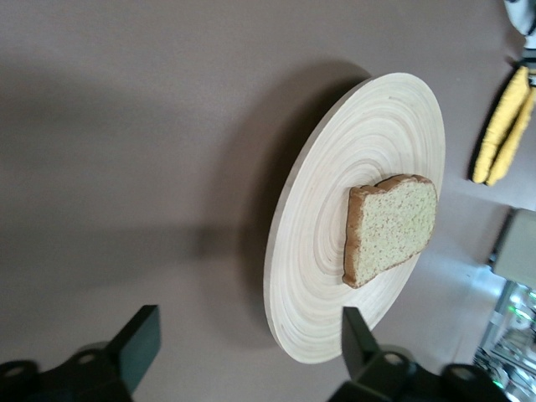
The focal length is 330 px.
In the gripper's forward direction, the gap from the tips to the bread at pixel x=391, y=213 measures 20.8 centimeters.
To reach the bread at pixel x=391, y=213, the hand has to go right.
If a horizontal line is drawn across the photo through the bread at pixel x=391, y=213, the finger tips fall below it.
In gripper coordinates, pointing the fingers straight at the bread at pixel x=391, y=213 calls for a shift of 14.7 centimeters to the right and 3.4 centimeters up.
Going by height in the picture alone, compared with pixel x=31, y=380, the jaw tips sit higher.
